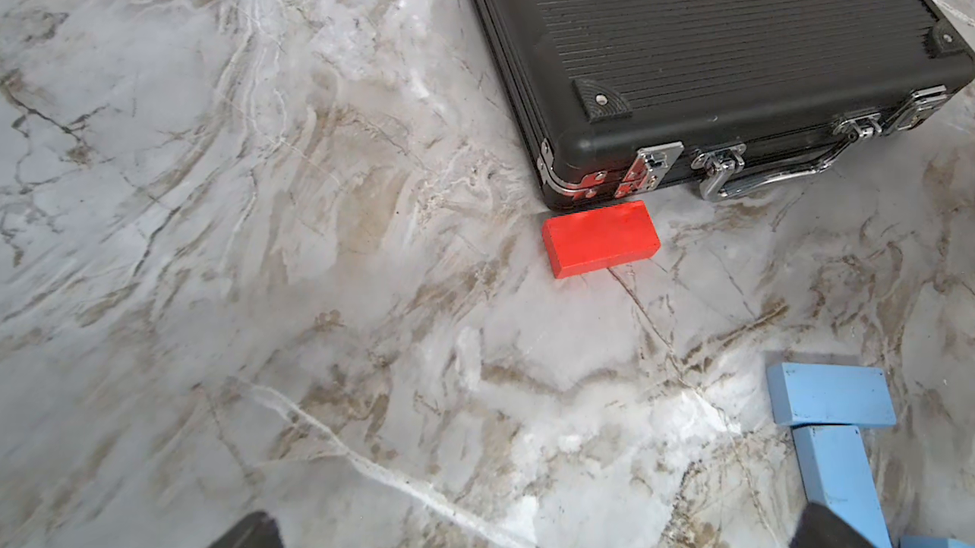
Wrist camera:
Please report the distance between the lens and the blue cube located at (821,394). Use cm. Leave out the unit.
26.5
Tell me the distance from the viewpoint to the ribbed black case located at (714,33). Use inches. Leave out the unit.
11.6
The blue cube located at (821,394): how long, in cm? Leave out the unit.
6.4
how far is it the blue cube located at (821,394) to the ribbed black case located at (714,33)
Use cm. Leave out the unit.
19.4
